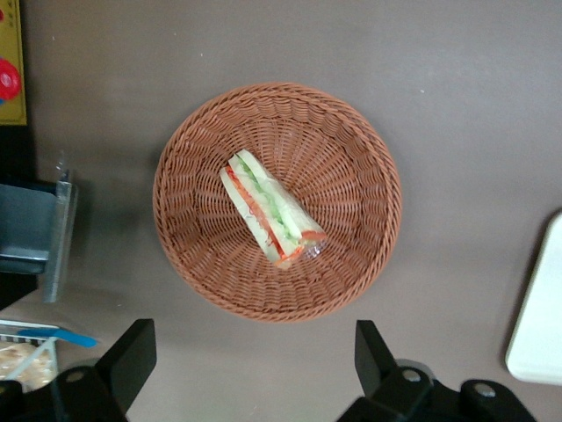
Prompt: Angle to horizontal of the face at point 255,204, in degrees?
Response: 46°

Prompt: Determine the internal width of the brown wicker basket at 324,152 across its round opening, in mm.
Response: 274 mm

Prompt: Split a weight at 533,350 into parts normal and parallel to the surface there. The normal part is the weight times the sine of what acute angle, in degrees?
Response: 88°

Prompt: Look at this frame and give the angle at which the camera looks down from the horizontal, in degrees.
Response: 73°

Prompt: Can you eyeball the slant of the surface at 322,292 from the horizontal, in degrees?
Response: 61°

